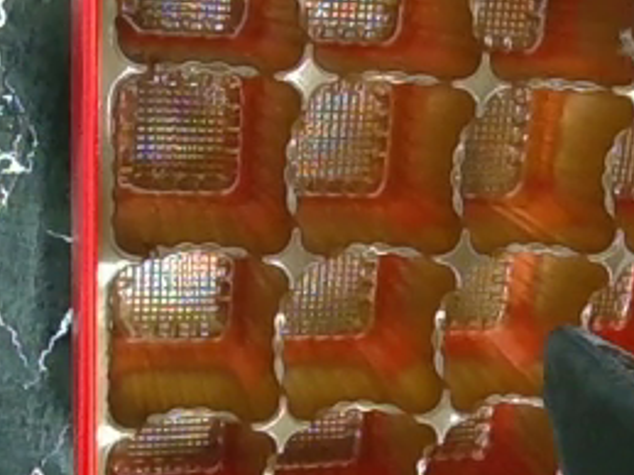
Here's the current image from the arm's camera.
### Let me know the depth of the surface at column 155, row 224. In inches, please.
9.4 inches

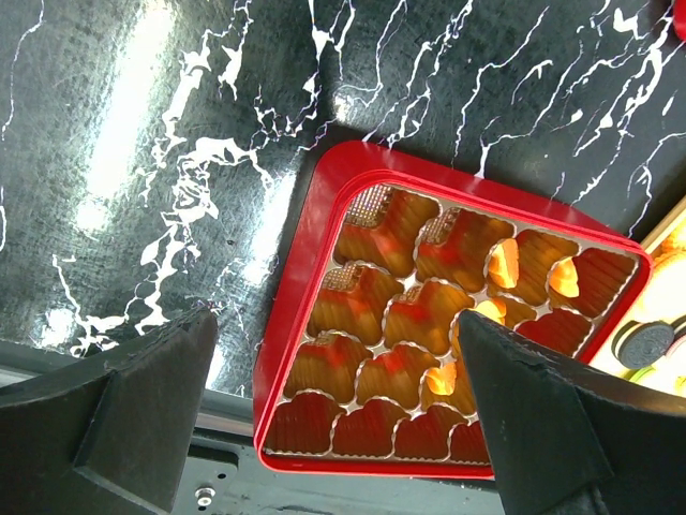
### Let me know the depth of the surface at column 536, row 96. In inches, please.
8.8 inches

